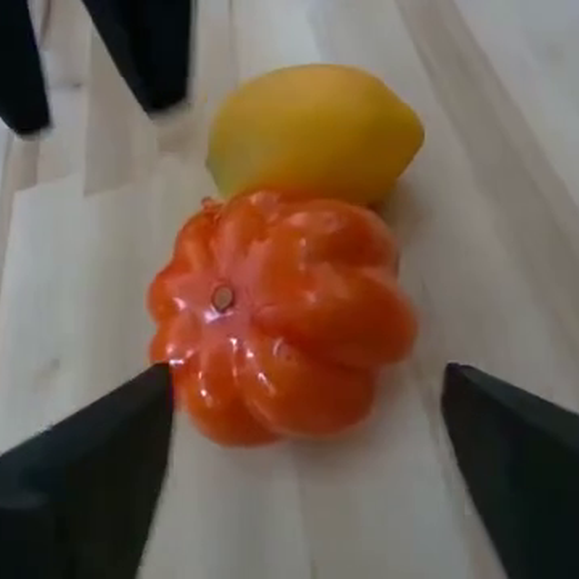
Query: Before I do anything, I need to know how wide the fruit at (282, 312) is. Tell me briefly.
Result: Best guess: 7.1 cm.
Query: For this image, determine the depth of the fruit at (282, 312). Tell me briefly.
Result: Roughly 13.0 cm from the viewpoint.
